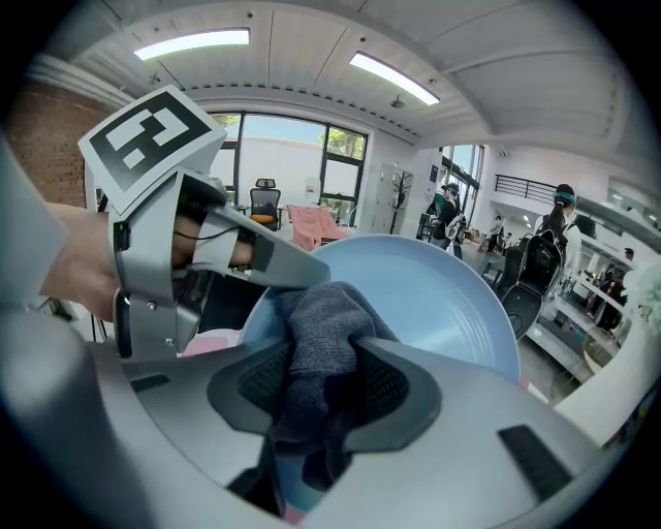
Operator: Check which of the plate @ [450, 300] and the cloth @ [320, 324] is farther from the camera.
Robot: My answer is the plate.
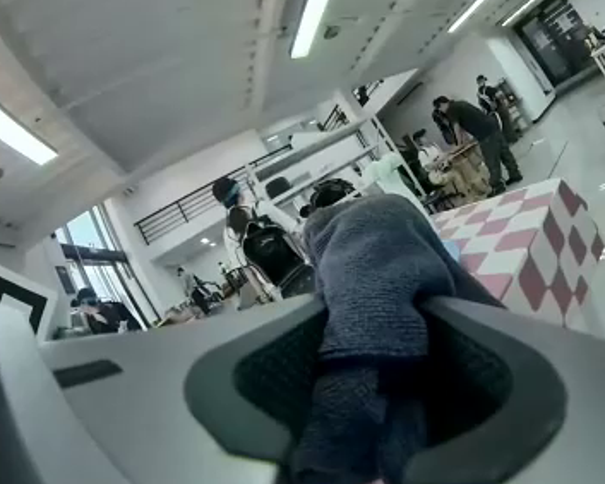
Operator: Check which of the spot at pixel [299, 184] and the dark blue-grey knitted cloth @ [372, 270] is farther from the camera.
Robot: My answer is the spot at pixel [299, 184].
